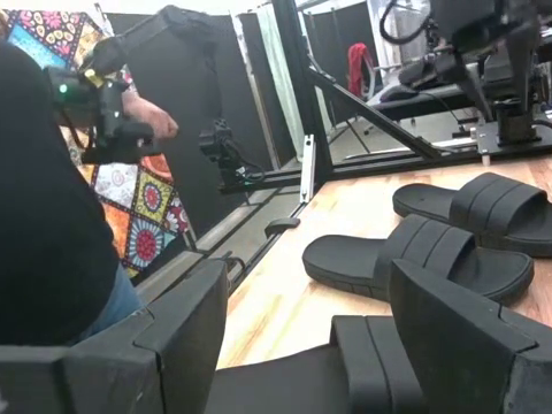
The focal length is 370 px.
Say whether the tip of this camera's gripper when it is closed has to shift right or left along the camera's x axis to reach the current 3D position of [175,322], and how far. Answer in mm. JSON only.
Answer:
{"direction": "left", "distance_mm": 28}

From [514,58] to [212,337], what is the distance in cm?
45.1

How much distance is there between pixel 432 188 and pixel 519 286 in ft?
0.853

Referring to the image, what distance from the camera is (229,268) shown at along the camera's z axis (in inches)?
19.76

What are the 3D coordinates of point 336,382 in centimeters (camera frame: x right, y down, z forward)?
(4.4, 12.9, 27.2)

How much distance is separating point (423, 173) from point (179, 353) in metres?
0.709

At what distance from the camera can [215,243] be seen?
3.016m

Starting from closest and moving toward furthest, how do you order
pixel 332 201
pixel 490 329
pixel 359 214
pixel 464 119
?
pixel 490 329 < pixel 359 214 < pixel 332 201 < pixel 464 119

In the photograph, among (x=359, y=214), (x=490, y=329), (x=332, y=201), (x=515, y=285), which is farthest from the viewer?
(x=332, y=201)

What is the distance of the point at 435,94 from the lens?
1099mm

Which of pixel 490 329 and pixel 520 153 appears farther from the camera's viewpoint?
pixel 520 153

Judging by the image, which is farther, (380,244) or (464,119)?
(464,119)

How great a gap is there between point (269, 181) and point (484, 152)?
0.456m

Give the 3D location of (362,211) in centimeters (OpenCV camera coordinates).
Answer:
(14.4, 0.7, 61.9)

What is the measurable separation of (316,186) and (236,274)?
1.106 feet

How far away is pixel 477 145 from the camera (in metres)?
0.692

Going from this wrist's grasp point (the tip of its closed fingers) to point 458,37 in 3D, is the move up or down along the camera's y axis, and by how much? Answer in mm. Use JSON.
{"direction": "up", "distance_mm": 197}

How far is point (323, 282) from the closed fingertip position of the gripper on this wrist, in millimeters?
346

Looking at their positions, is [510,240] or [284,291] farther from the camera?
[284,291]

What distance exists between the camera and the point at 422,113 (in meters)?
1.123

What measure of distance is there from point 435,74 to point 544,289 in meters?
0.263

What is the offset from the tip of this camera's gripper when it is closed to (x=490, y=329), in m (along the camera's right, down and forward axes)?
(0.028, 0.002, -0.044)

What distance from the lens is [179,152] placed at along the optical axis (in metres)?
2.748

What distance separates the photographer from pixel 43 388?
3.5 cm

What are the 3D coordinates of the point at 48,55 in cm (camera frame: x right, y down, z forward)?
(-120.3, -80.0, 195.6)

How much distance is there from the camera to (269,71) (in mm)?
3662

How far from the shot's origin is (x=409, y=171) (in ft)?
2.388
